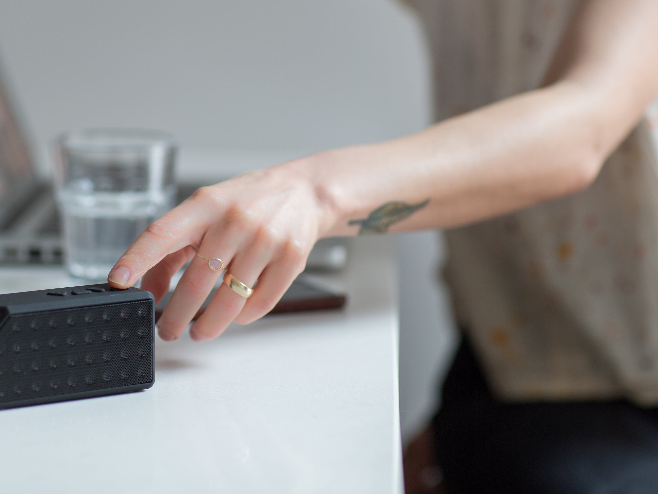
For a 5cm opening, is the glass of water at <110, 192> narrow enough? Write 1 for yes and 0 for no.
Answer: 0
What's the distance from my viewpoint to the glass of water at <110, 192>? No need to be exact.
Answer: Approximately 89cm.
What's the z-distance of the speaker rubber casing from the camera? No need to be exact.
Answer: Approximately 67cm.
